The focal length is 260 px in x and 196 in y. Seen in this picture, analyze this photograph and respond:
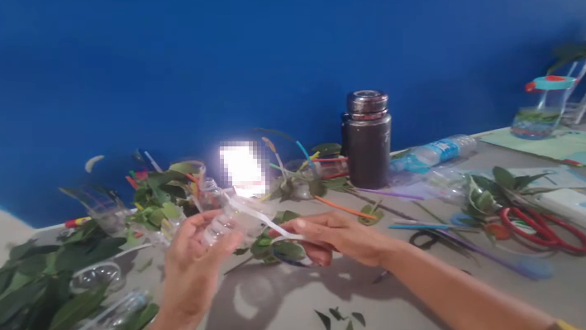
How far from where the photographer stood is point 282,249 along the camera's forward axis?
0.432 meters

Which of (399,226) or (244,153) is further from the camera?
(244,153)

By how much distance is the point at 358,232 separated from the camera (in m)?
0.309

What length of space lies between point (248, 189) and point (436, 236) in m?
0.354

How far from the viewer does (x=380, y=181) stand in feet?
1.849

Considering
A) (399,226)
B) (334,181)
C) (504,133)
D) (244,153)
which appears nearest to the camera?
(399,226)

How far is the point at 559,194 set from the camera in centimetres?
46.1

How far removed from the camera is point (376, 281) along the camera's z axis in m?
0.382

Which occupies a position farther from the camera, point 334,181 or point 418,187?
point 334,181

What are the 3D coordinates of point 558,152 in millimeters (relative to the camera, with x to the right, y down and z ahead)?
(599, -38, 607)

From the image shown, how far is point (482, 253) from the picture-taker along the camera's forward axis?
397mm

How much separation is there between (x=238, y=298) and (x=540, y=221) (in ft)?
1.585

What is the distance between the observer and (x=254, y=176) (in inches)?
21.88

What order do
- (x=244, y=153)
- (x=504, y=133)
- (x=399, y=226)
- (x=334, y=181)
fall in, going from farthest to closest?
(x=504, y=133) > (x=334, y=181) > (x=244, y=153) > (x=399, y=226)

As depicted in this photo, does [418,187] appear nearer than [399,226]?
No

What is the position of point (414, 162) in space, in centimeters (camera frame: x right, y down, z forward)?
(28.3, -0.9, 61.9)

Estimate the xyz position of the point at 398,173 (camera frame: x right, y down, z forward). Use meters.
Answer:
(0.239, 0.024, 0.603)

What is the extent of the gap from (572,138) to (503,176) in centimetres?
33.0

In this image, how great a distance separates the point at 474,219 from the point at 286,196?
34.4 centimetres

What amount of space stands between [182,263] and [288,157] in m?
0.340

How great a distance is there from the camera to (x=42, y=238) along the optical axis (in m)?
0.546

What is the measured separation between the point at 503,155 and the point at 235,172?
2.033 feet

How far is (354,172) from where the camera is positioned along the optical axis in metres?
0.566
